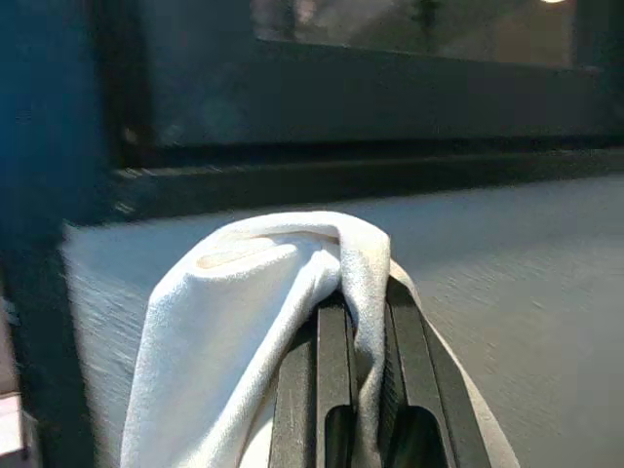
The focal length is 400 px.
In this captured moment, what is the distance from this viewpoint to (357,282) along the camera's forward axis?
8.2 cm

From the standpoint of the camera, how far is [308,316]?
0.278 ft

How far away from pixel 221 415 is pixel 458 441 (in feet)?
0.166

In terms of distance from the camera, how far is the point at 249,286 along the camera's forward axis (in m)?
0.091

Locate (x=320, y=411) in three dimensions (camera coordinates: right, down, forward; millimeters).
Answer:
(1, 30, 65)

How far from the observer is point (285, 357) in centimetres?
7.6

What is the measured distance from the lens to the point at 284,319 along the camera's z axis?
0.272ft

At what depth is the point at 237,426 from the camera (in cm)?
8.1

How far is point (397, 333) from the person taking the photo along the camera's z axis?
0.077 m

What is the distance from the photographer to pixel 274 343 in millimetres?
81

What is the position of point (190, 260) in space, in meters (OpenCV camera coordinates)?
(-0.028, 0.007, 0.090)

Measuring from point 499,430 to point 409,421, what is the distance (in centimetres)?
3.0

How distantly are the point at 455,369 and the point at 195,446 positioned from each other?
0.205 feet

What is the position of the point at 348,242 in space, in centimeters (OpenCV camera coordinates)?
(0.8, 0.3, 8.7)

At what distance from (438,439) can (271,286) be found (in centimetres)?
4.6

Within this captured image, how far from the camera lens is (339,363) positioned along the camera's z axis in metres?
0.072

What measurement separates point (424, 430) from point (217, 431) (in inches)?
1.78
